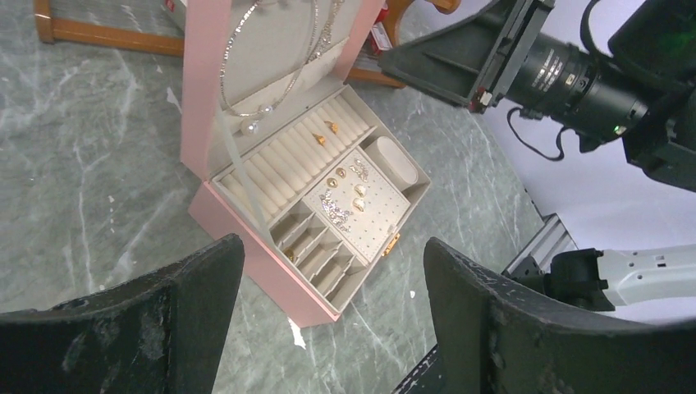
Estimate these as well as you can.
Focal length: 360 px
Of the spot at pixel column 364, row 138 and the spot at pixel column 112, row 242, nearest the camera position is the spot at pixel column 112, row 242.
The range from the camera to the spot at pixel column 382, row 237 is 15 in.
Measured from the camera, the spot at pixel column 279, row 144 is 15 in away.
The distance of the spot at pixel column 358, row 167 from the spot at pixel column 112, row 242 is about 10 in.
